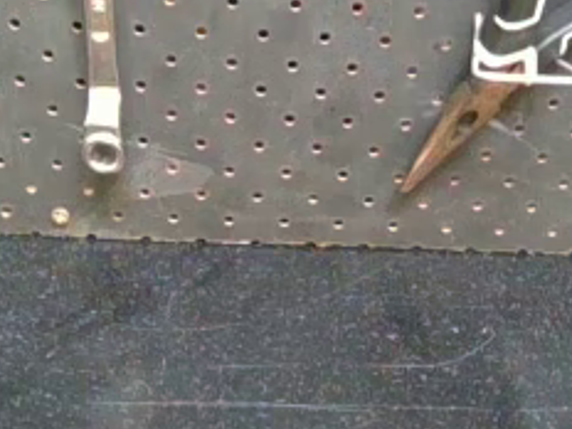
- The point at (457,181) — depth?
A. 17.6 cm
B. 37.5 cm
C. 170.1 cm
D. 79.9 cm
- B
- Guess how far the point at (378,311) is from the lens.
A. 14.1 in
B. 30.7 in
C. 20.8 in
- A
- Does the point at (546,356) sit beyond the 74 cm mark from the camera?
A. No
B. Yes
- A
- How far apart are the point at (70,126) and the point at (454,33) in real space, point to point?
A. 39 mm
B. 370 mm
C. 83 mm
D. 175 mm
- D
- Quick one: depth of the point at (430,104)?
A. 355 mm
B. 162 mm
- A
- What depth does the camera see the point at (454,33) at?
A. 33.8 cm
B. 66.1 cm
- A
